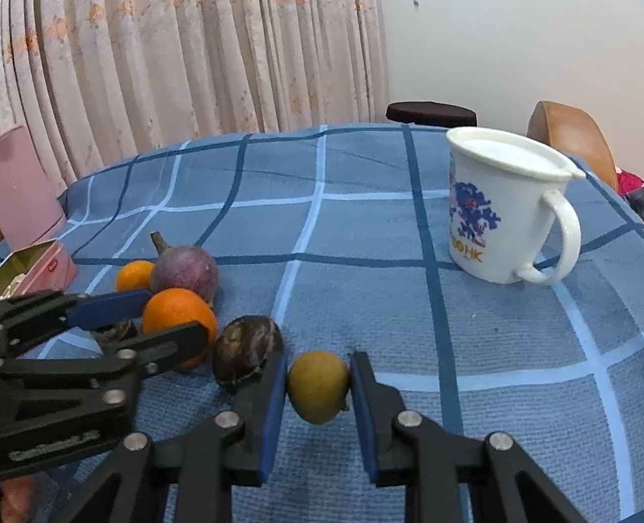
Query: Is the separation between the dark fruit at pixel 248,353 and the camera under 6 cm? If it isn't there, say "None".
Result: Nope
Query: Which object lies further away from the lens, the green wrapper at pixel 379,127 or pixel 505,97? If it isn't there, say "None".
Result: None
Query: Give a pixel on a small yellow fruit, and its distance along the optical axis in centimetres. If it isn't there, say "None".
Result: 319,385, 10.3 cm
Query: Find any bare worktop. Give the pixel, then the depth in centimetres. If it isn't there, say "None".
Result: None
